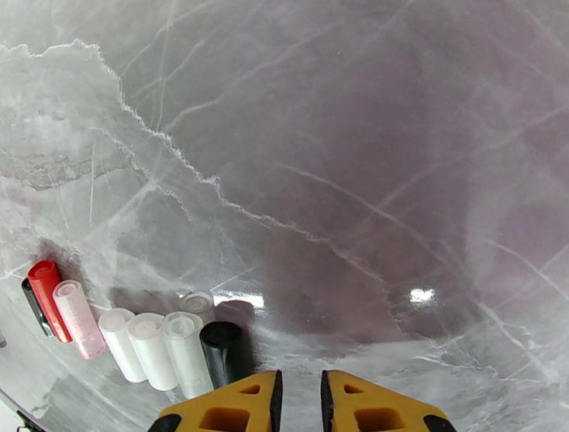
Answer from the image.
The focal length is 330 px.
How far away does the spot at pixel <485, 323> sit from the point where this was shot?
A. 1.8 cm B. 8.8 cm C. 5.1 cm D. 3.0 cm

B. 8.8 cm

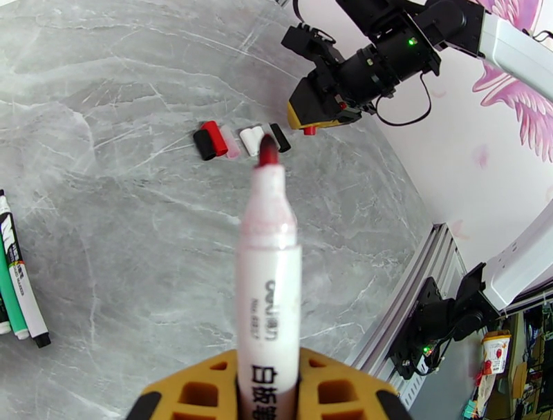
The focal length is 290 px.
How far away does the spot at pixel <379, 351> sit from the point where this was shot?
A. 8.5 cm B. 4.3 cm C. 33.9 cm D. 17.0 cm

C. 33.9 cm

